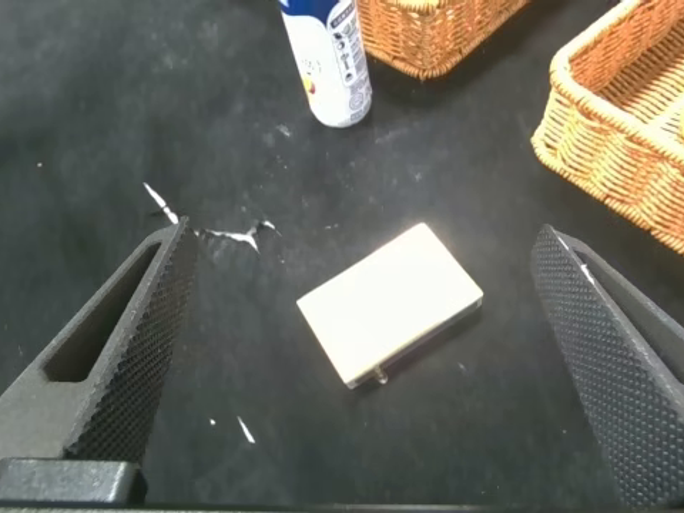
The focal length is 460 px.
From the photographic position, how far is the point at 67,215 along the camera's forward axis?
390mm

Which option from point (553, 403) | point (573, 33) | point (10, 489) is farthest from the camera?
point (573, 33)

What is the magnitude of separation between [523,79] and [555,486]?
0.939 feet

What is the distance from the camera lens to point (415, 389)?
0.27m

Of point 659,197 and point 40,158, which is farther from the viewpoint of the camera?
point 40,158

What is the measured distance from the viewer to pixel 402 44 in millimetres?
371

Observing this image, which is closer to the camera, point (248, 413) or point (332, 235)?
point (248, 413)

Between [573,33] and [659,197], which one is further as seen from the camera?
[573,33]

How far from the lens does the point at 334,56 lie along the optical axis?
318mm

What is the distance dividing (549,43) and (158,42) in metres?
0.37

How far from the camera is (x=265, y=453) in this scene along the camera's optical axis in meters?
0.27

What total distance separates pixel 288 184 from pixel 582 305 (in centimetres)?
27.9

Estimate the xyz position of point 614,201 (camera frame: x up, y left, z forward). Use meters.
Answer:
(0.035, -0.172, 0.296)

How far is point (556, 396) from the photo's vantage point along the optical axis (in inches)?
10.07

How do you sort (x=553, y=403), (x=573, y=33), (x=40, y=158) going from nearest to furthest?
(x=553, y=403) < (x=573, y=33) < (x=40, y=158)

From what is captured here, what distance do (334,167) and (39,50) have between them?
1.320 ft

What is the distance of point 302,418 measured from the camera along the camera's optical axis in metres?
0.28

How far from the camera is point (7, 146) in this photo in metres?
0.45

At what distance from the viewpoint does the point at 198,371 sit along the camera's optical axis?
30.4 cm

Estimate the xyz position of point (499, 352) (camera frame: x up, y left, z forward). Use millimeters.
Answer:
(-56, -92, 272)

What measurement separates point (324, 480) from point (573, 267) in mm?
203

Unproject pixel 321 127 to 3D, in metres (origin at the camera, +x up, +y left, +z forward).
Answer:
(0.106, 0.017, 0.381)
